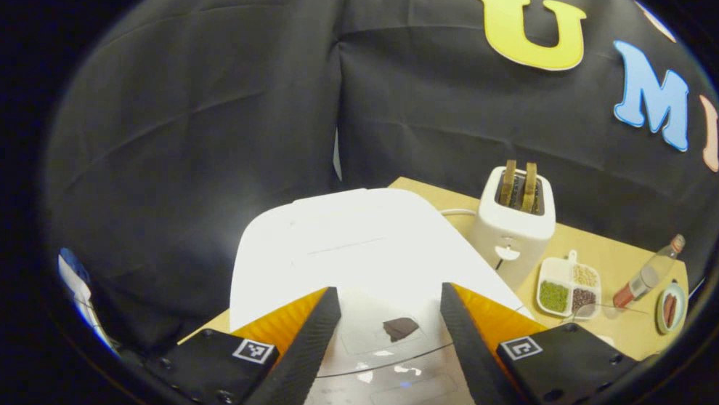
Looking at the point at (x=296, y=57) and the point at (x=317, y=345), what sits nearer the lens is the point at (x=317, y=345).
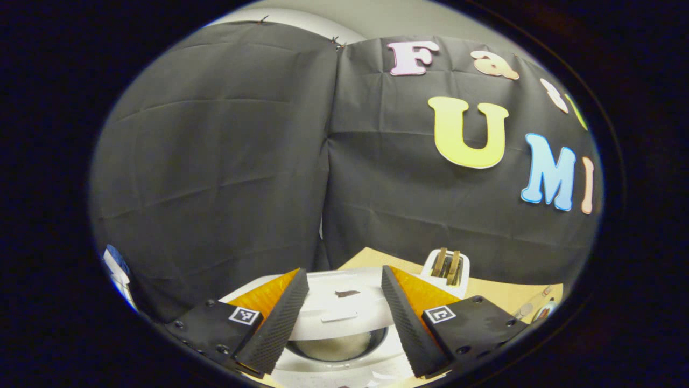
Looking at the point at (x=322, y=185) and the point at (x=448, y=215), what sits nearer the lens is the point at (x=448, y=215).
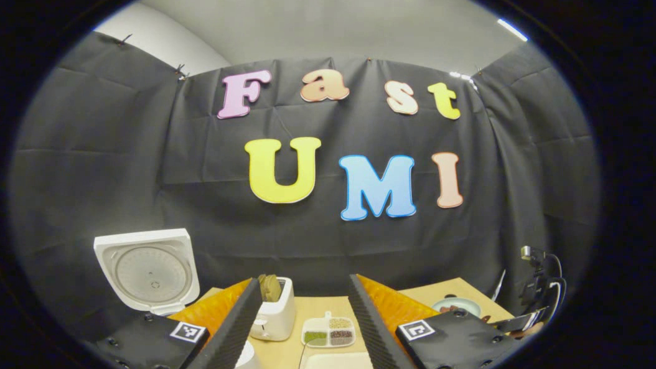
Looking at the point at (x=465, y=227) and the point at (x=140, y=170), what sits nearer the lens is the point at (x=140, y=170).
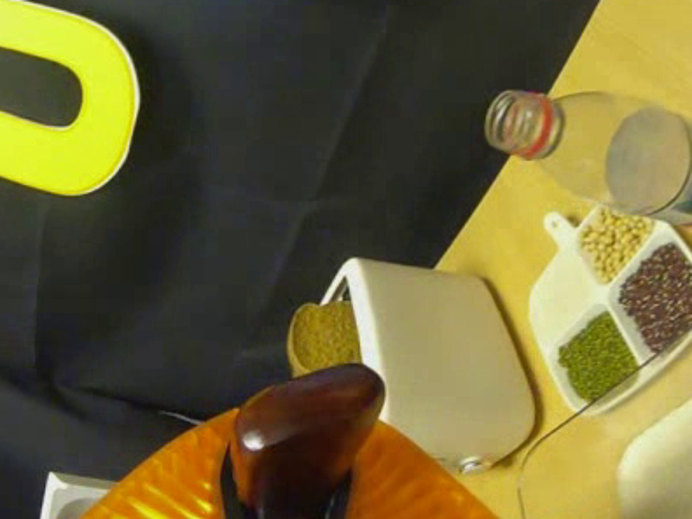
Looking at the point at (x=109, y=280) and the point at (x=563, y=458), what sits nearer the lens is the point at (x=563, y=458).
